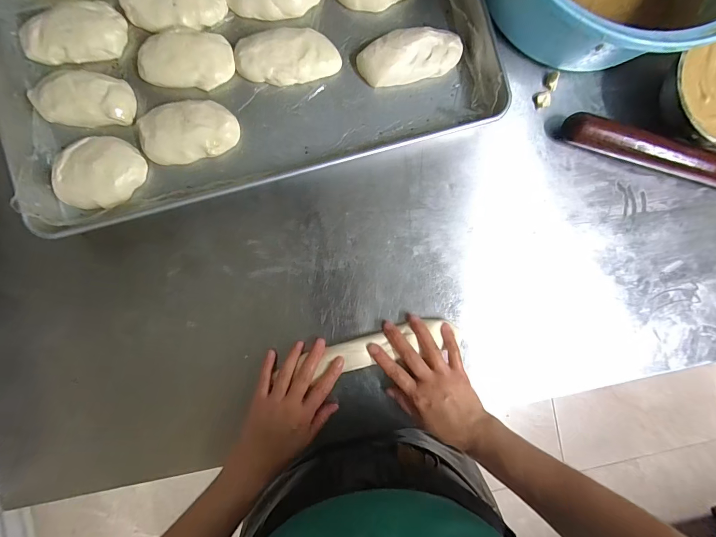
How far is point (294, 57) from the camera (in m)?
0.442
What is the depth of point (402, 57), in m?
0.452
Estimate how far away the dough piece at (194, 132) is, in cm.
44.5
